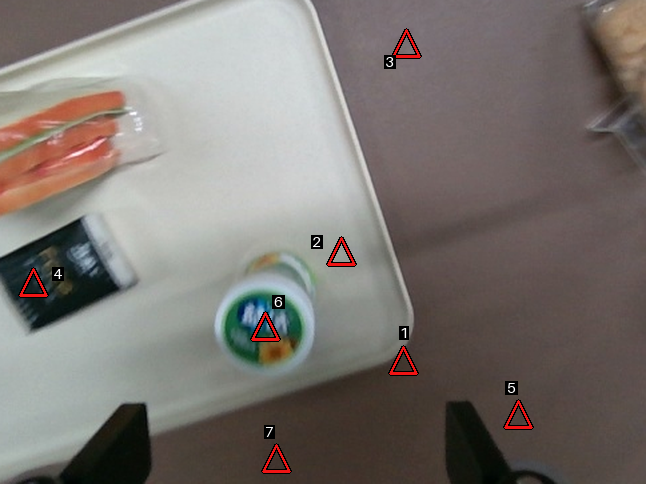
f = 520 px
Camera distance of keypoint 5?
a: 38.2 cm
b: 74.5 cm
a: 38.2 cm
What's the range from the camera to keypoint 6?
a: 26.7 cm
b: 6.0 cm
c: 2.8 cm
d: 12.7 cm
a: 26.7 cm
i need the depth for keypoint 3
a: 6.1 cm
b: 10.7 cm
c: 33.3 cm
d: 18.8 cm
c: 33.3 cm
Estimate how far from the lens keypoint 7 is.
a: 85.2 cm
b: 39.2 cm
b: 39.2 cm
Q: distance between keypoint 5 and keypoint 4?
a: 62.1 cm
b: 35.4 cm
b: 35.4 cm
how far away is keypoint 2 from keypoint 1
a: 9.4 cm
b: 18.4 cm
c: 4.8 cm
a: 9.4 cm
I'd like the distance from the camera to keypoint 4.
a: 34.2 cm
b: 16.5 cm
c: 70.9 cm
a: 34.2 cm
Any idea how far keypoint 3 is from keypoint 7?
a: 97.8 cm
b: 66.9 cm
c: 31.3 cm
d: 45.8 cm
c: 31.3 cm
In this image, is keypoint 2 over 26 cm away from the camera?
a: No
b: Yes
b: Yes
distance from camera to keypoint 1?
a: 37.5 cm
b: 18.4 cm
a: 37.5 cm
